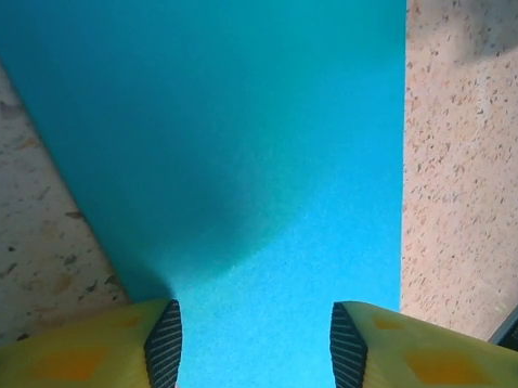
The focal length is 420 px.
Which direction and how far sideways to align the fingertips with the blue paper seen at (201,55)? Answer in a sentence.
The side offset from the fingertips to the blue paper works out to 0.011 meters left.
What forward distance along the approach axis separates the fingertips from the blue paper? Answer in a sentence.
Projected onto the approach axis, the distance from the fingertips to the blue paper comes to 0.012 meters.
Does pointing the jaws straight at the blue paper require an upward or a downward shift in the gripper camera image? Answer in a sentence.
In this camera frame, the fingers aim at the blue paper once they move up.
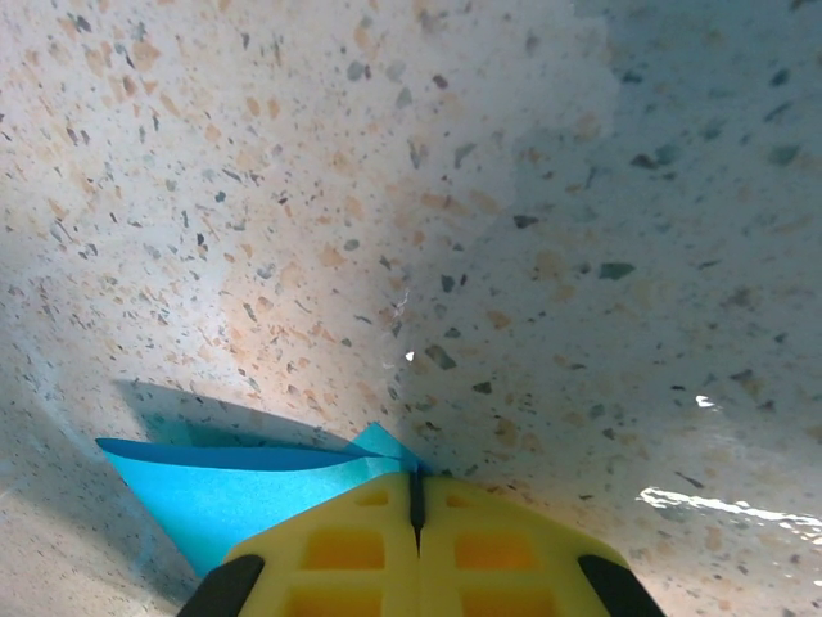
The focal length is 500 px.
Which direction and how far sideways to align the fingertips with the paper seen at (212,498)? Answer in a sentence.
The side offset from the fingertips to the paper seen at (212,498) works out to 0.046 meters left.
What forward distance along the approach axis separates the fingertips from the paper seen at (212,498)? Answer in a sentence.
Projected onto the approach axis, the distance from the fingertips to the paper seen at (212,498) comes to 0.013 meters.
